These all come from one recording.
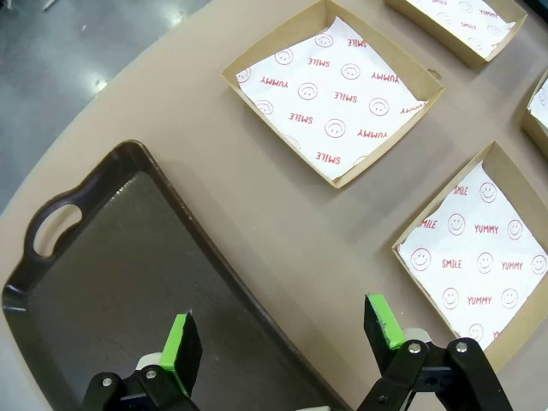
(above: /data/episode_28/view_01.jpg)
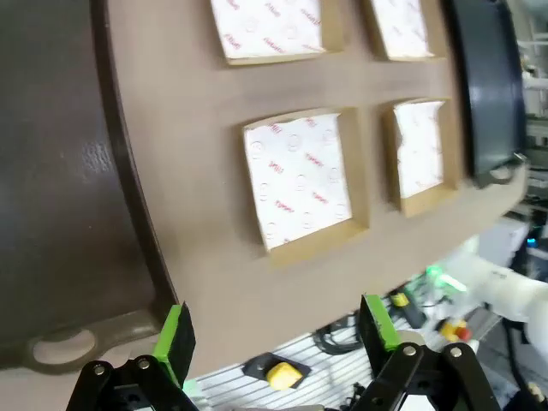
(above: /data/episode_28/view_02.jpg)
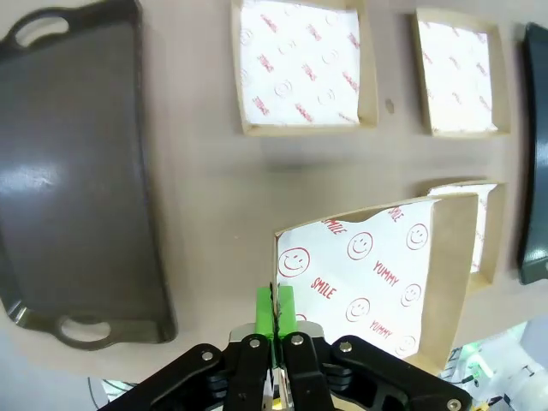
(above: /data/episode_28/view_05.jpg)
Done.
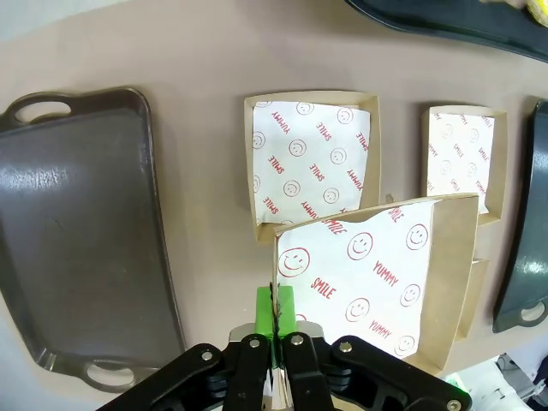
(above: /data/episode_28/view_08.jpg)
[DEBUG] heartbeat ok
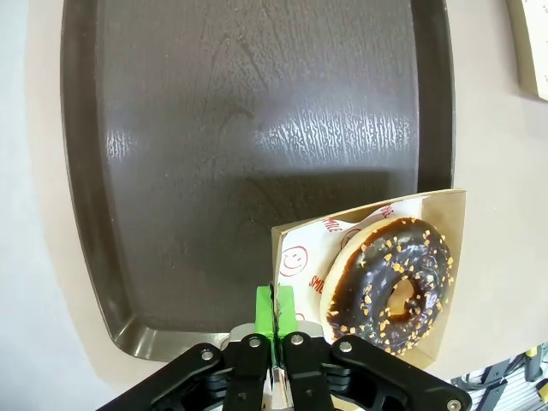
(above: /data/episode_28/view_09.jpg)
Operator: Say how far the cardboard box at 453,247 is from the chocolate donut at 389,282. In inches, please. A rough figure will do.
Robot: 2
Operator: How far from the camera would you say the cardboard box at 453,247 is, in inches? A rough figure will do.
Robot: 7
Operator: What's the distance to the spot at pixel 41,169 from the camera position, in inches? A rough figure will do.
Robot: 9
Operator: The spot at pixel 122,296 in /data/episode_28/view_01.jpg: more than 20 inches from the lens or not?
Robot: nope
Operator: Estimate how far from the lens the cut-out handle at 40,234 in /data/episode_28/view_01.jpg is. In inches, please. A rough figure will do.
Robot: 11
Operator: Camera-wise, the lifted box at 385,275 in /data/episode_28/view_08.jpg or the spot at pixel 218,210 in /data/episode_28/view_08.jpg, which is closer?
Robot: lifted box at 385,275 in /data/episode_28/view_08.jpg
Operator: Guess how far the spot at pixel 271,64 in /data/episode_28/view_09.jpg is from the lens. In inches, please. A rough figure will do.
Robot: 8
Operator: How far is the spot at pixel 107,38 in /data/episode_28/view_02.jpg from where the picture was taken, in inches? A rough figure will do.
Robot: 8
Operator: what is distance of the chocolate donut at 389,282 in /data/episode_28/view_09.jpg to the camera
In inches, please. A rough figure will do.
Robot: 6
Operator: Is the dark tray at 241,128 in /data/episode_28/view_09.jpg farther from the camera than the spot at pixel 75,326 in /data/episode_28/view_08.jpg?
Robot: nope
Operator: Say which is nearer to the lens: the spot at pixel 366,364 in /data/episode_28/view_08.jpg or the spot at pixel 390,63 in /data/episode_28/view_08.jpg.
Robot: spot at pixel 366,364 in /data/episode_28/view_08.jpg
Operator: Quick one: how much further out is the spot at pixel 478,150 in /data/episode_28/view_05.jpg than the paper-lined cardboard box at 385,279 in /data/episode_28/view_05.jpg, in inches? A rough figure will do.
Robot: 6
